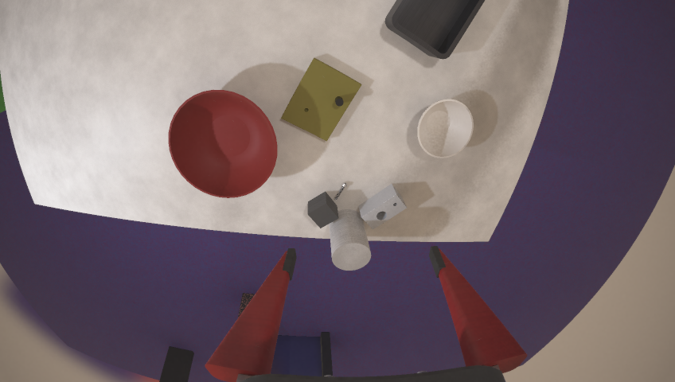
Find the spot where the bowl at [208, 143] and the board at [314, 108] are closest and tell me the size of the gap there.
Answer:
2 cm
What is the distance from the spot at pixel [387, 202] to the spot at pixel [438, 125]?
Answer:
14 cm
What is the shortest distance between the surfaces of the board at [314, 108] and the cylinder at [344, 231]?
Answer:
13 cm
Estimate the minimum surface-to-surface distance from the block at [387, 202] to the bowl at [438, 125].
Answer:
8 cm
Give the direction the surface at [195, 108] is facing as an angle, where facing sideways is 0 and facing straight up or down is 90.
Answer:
37°
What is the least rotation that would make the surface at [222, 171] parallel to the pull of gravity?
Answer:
47°
